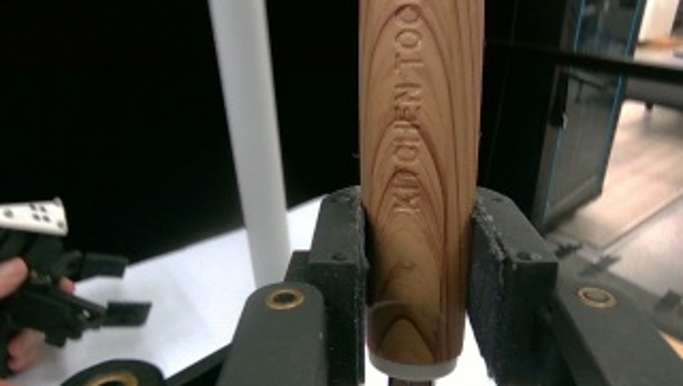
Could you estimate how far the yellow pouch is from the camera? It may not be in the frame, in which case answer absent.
absent
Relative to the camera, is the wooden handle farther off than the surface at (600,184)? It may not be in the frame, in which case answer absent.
No.
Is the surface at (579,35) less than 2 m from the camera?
Yes.
